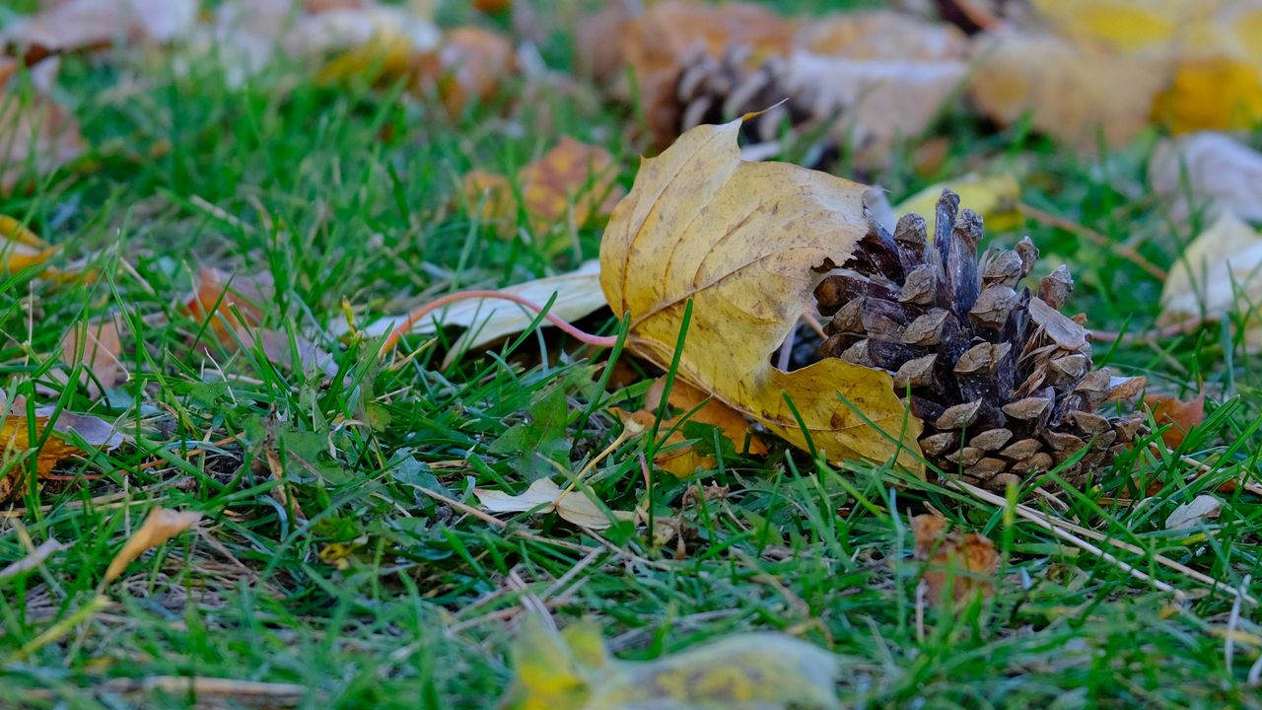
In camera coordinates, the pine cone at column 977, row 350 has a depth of 407 mm.
